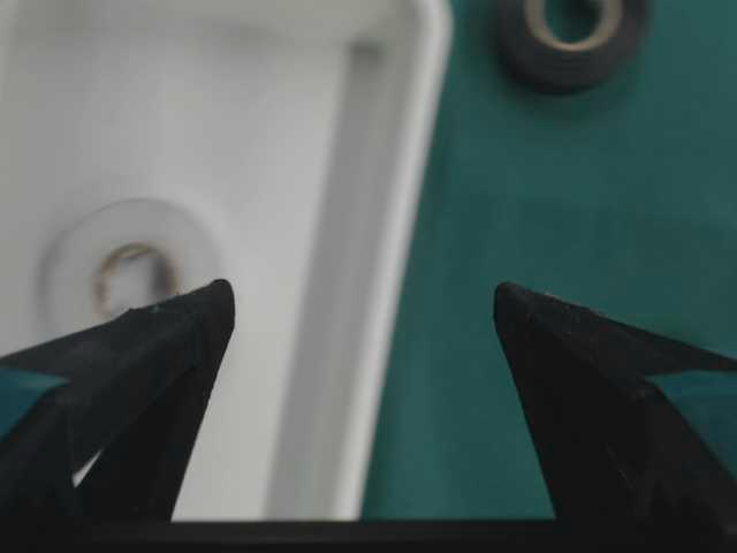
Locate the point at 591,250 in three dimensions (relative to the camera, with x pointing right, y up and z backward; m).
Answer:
(0.107, 0.010, -0.334)

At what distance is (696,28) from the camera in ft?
1.10

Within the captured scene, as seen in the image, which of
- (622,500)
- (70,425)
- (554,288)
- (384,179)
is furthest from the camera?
(554,288)

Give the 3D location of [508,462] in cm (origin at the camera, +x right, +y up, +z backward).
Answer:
(6.9, -8.7, -33.3)

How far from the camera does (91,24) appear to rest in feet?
1.11

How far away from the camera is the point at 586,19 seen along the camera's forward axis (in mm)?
329

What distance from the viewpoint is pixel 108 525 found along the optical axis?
0.359 feet

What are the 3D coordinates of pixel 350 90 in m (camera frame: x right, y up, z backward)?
(-0.003, 0.083, -0.336)

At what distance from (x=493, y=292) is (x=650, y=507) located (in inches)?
9.45

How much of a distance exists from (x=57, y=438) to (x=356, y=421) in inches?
8.30

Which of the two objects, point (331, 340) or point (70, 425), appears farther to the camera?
point (331, 340)

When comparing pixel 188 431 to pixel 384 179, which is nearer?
pixel 188 431

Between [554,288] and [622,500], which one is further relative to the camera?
[554,288]

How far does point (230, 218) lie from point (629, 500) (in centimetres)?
25.0

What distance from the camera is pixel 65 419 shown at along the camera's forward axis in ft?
0.30

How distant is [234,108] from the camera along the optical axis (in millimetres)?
337

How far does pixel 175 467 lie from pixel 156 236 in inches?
7.80

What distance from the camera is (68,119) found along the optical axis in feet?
1.11

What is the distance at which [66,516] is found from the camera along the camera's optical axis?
3.50 inches

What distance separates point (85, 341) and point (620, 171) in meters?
0.28

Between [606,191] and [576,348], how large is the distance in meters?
0.23

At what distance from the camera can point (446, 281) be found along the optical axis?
0.34 m

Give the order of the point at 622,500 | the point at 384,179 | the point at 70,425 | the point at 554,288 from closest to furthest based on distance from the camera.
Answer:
the point at 70,425, the point at 622,500, the point at 384,179, the point at 554,288
